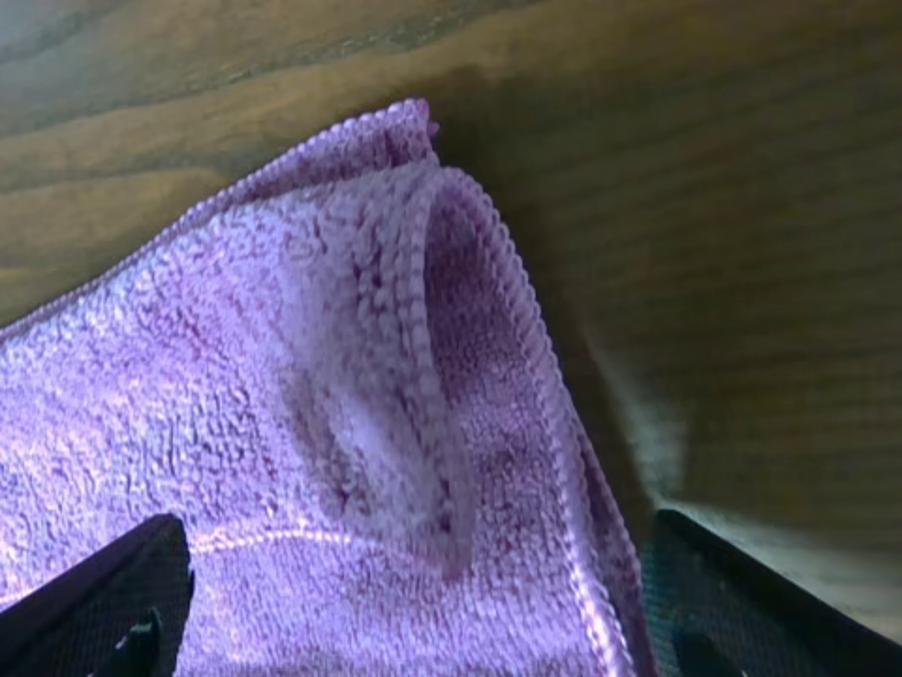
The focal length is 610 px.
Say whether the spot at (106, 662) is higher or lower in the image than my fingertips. lower
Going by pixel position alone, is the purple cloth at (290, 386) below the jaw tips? no
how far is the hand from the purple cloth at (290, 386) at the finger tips 3.6 cm
